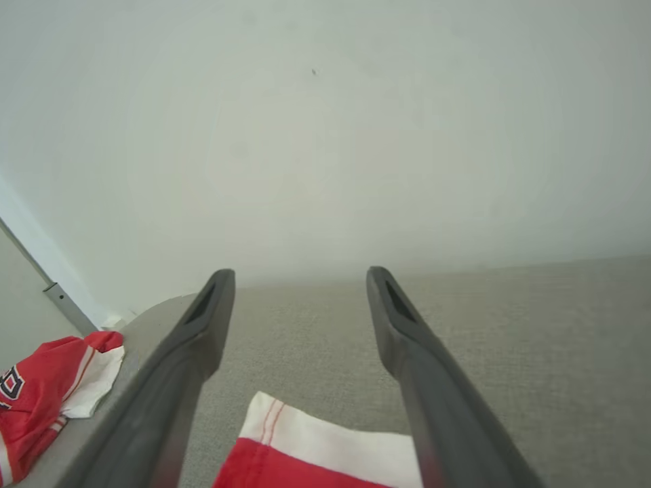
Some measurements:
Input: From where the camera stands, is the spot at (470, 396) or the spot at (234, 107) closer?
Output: spot at (470, 396)
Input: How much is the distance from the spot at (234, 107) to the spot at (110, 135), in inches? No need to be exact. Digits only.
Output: 12
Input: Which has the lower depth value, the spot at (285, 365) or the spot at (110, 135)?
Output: spot at (285, 365)
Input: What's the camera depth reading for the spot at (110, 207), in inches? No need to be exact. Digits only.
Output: 29
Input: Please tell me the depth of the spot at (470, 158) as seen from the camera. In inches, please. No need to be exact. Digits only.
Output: 16
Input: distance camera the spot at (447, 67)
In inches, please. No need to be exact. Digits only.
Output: 15
